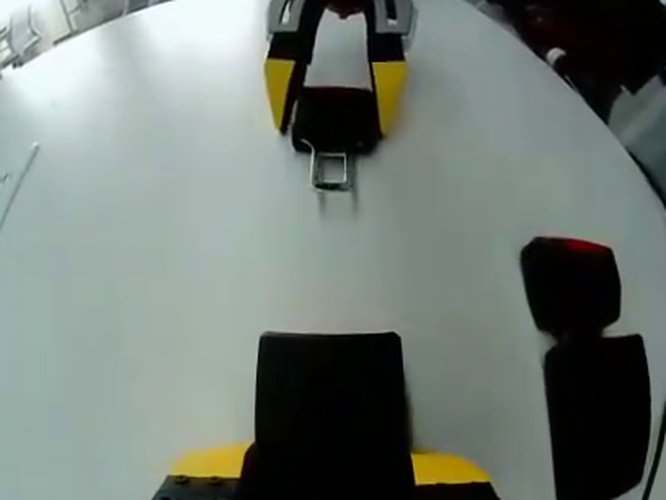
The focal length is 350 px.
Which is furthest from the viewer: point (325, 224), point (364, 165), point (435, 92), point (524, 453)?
point (435, 92)

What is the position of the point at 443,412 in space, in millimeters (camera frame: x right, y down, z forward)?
(46, 66, 126)

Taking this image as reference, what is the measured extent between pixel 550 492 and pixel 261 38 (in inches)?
16.77

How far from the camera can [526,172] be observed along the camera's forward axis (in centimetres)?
20.6

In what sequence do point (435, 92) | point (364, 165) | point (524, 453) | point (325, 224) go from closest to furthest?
point (524, 453)
point (325, 224)
point (364, 165)
point (435, 92)

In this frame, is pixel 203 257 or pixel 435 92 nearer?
pixel 203 257

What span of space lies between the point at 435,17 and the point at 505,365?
1.439ft

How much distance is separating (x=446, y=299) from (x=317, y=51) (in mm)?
258

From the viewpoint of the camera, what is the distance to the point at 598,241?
17.8cm

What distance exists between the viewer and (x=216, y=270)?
0.160 metres

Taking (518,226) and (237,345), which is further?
(518,226)

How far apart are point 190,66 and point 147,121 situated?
0.302 feet

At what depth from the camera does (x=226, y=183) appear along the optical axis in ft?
0.626

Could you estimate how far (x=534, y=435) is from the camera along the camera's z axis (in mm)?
118

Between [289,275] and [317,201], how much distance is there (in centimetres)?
4.6

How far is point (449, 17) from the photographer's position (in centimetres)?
38.0

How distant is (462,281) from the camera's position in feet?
0.522

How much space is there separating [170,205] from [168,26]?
0.364 metres

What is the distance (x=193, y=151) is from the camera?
20.8 cm

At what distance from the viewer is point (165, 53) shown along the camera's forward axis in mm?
308

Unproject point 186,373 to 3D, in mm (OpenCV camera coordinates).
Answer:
(-63, 52, 132)

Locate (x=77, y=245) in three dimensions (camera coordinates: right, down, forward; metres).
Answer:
(-0.154, -0.007, 0.168)

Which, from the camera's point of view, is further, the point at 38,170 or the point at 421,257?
the point at 38,170
